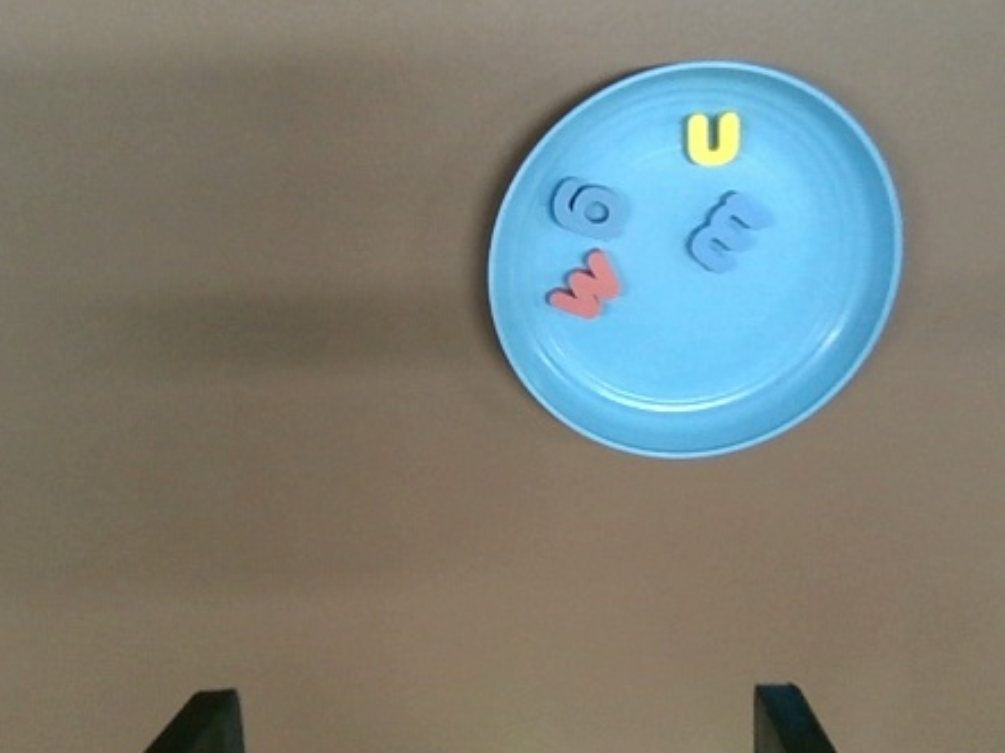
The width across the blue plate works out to 19.4 cm.
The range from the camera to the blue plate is 42.0 cm.
